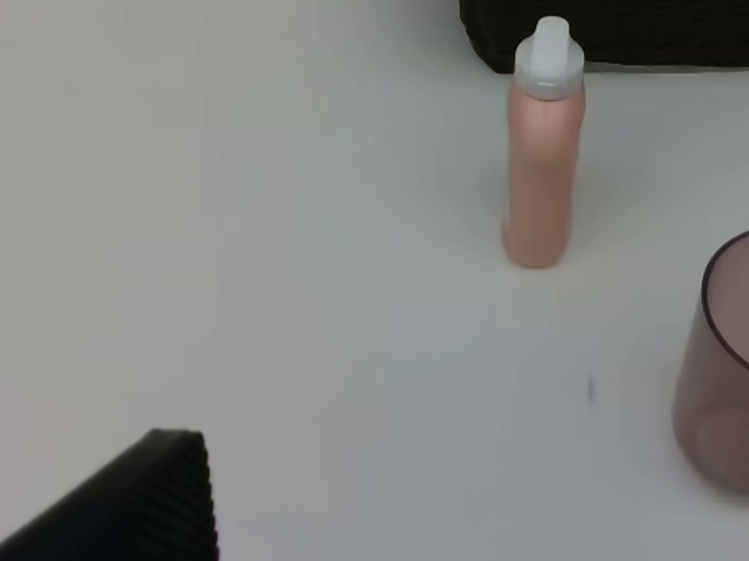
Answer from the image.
the pink bottle camera depth:
41.4 cm
true width of the pink bottle:
3.0 cm
